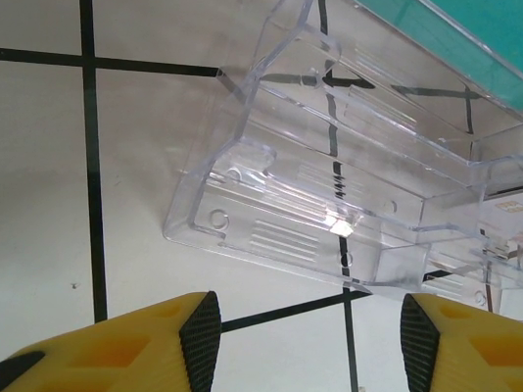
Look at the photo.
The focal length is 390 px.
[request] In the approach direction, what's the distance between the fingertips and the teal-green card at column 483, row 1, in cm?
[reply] about 5.0 cm
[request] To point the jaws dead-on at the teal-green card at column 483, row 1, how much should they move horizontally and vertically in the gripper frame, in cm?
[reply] right: 4.9 cm, up: 6.7 cm
